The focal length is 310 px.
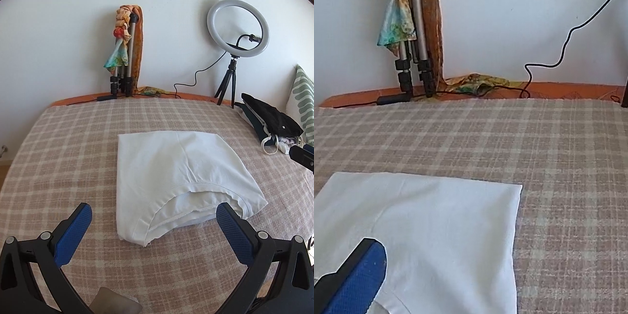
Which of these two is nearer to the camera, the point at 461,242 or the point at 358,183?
the point at 461,242

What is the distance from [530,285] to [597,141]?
0.732 ft

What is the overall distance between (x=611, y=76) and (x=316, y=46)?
64.7cm

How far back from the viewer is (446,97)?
1.858 feet

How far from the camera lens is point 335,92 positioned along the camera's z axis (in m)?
0.709

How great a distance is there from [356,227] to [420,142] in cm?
19.4

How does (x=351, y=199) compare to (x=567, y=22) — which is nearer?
(x=351, y=199)

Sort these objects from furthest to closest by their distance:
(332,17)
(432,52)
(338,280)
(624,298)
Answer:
(332,17)
(432,52)
(624,298)
(338,280)

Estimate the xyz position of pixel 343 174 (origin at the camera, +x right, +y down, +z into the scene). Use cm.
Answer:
(-15.6, 2.1, 35.7)

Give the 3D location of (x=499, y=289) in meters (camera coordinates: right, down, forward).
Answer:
(0.019, 0.097, 0.214)

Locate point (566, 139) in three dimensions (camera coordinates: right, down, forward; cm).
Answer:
(12.5, -2.3, 39.7)

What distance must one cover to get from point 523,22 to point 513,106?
0.157 meters

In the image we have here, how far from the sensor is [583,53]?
1.676 ft

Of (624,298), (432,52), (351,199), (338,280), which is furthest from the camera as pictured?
(432,52)

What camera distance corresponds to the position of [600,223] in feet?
0.908

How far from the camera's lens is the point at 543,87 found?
0.547 m

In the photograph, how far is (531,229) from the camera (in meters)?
0.288

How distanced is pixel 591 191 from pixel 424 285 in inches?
7.77

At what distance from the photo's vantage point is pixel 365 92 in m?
0.665

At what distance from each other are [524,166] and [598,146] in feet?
0.336

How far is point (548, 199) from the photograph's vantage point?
0.316 meters

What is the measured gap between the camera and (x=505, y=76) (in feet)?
1.898

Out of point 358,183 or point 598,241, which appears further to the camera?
point 358,183
